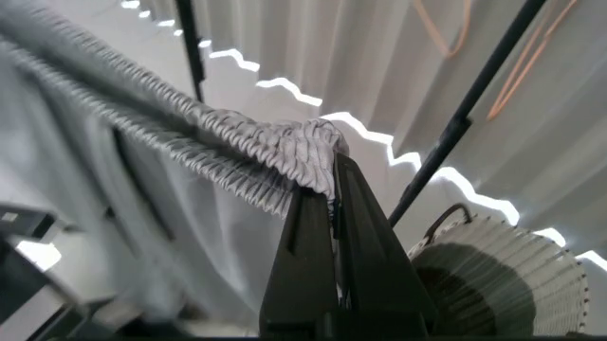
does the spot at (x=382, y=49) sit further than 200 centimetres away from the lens nope
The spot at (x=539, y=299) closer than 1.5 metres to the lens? yep
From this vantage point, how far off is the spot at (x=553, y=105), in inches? 37.9 inches
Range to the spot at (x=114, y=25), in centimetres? 190.2 centimetres
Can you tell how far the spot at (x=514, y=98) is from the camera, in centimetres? 99.5 centimetres
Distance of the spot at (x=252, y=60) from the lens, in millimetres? 1705 millimetres
